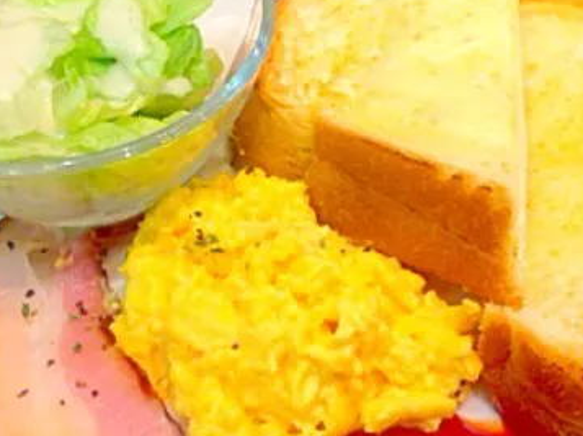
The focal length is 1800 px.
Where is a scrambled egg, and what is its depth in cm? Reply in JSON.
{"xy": [283, 338], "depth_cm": 41.1}
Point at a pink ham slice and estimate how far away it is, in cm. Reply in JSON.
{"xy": [80, 407], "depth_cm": 43.4}
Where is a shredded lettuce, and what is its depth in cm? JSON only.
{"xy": [43, 66], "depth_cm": 43.9}
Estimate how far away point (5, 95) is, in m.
0.432
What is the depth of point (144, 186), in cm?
45.2
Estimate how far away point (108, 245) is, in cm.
47.1
